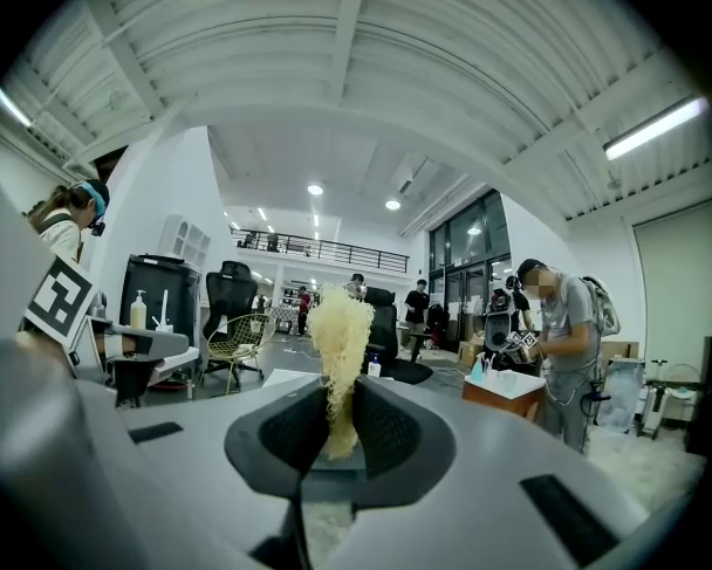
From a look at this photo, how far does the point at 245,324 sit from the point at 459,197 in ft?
18.725

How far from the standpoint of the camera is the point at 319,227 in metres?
6.571

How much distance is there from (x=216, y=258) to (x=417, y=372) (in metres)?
3.989

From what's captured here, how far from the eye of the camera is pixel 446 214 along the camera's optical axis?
5.035m

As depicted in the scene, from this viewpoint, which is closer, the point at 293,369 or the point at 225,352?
the point at 225,352

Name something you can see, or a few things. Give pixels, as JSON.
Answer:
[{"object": "sponge", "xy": [339, 343]}]

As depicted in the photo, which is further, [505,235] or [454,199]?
[454,199]

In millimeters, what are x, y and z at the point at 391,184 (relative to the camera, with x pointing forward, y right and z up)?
(5328, 1184, 3299)

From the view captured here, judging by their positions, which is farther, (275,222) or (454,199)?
(275,222)

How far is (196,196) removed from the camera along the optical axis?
7.029 feet

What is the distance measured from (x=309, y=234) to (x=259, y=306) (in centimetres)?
322.8

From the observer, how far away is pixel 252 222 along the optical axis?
237.74 inches

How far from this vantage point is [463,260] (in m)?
4.622

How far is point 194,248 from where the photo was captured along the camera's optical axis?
2.275 m

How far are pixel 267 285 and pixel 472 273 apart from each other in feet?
21.562

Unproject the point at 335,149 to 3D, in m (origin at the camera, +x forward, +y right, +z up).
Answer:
(4.317, -0.548, 3.870)

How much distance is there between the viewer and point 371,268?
6473mm

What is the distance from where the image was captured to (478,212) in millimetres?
4221
